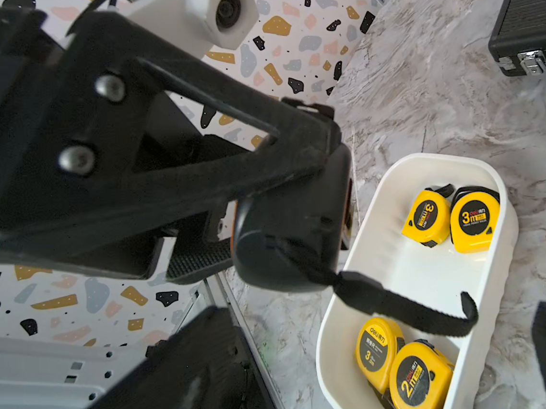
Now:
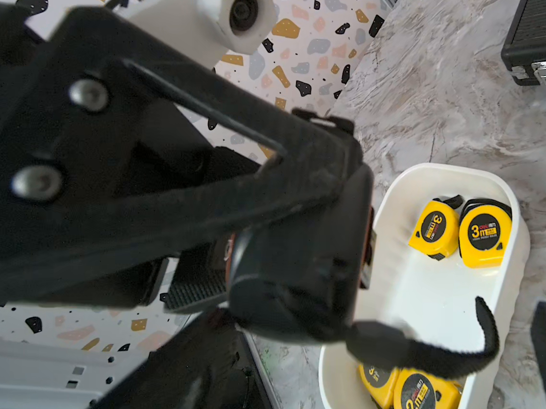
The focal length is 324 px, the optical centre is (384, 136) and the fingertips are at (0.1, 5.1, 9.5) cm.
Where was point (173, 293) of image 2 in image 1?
[174, 264]
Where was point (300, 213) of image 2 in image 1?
[292, 181]
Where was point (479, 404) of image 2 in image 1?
[471, 382]
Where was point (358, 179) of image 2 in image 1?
[339, 155]
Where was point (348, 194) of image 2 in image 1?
[331, 166]
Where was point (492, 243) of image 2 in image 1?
[482, 228]
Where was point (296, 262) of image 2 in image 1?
[291, 219]
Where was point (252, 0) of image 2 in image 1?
out of view
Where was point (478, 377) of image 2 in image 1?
[468, 354]
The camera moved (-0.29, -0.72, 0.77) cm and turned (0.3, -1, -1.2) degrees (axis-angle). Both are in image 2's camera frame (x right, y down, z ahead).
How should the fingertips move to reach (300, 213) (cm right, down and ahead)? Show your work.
In image 1: (292, 181)
Lens distortion: small
Without the rotation = (292, 181) rotated by (-0.3, 1, 1.2) degrees = (297, 181)
Shift in y = 181 - 213 = -32 px
Pixels from centre = 181 - 136 = 45 px
Depth = (focal length * move down - pixels from centre * move ahead) / shift = (324 * (-0.72) - 45 * 0.77) / (-32) = (-233.28 - 34.65) / (-32) = -267.93 / (-32) = 8.4 cm
Right of the camera ≈ -2.2 cm
Down from the camera ≈ 1.8 cm
Offset = (right, down, depth) - fingertips = (-2.2, 1.8, 8.4) - (0.1, 5.1, 9.5) = (-2.3, -3.3, -1.1) cm
Between the fingers? no
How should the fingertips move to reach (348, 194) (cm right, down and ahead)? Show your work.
In image 1: (331, 166)
Lens distortion: small
Without the rotation = (331, 166) rotated by (-0.3, 1, 1.2) degrees = (336, 167)
Shift in y = 167 - 194 = -27 px
Pixels from centre = 167 - 136 = 31 px
Depth = (focal length * move down - pixels from centre * move ahead) / shift = (324 * (-0.72) - 31 * 0.77) / (-27) = (-233.28 - 23.87) / (-27) = -257.15 / (-27) = 9.5 cm
Right of the camera = (x - centre x) * depth / focal length = (348 - 384) * 9.5 / 324 = -1.1 cm
Down from the camera = (y - centre y) * depth / focal length = (194 - 136) * 9.5 / 324 = 1.7 cm
Offset = (right, down, depth) - fingertips = (-1.1, 1.7, 9.5) - (0.1, 5.1, 9.5) = (-1.2, -3.4, 0.0) cm
Between the fingers? no
